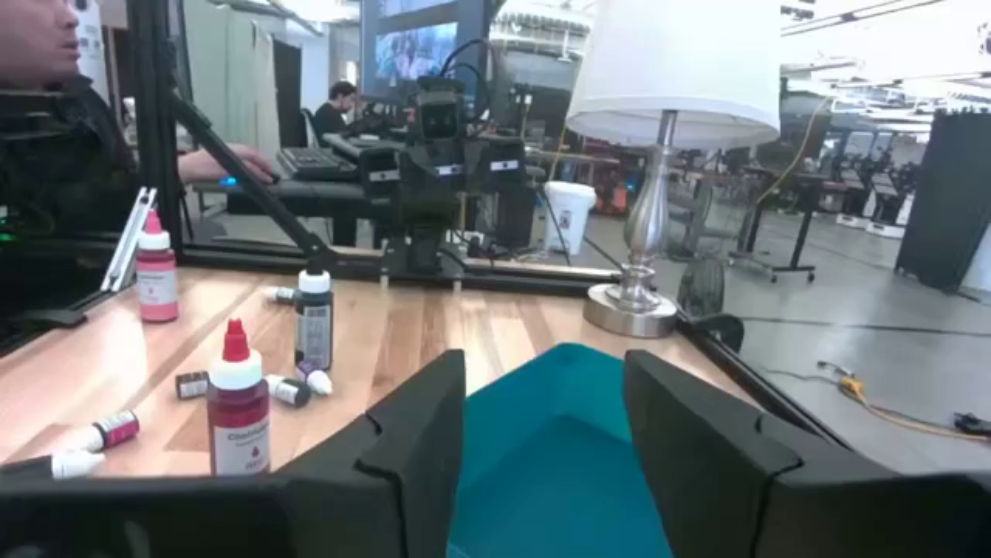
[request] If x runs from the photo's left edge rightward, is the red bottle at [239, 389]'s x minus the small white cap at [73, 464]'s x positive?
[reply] yes
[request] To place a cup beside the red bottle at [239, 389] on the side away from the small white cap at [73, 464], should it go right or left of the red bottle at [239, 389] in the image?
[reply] right
